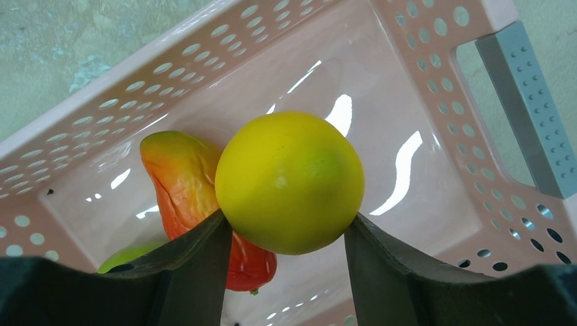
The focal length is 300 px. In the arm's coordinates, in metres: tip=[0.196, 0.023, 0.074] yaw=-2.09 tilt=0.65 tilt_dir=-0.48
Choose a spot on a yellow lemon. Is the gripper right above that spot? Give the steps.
Yellow lemon: pixel (290, 180)
Where the gripper would land: (290, 219)
Offset right in the image ≈ 0.002 m
Offset up in the image ≈ 0.027 m
Image right, in the arm's axes = (cos(yaw), sin(yaw)) = (cos(-2.09), sin(-2.09)) = (-0.496, -0.868)
Image up, in the arm's axes = (-sin(yaw), cos(yaw)) = (0.868, -0.496)
Move = offset right · image right + offset up · image up = 0.002 · (-0.496, -0.868) + 0.027 · (0.868, -0.496) = (0.022, -0.015) m
Goal = tip + move = (0.196, 0.023) + (0.022, -0.015) = (0.218, 0.008) m
Length of the move = √(0.022² + (-0.015)²) = 0.027 m
Lined up (within 0.02 m)? 0.027 ≥ 0.02, so no
